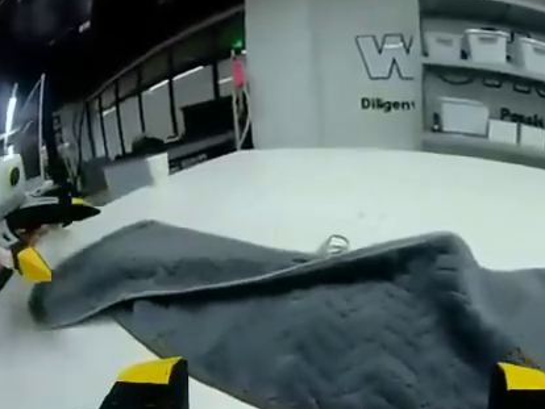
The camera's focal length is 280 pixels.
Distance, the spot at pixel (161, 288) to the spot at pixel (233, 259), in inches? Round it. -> About 3 inches.
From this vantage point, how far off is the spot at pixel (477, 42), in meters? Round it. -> The camera is 1.24 meters from the spot at pixel (477, 42).
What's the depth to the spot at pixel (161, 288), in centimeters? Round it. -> I'd say 26 centimeters.
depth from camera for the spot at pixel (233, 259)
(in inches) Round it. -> I'd estimate 11 inches.
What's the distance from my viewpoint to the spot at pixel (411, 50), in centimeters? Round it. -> It's 200 centimeters away.
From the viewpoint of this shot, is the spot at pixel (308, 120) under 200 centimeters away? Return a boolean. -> False
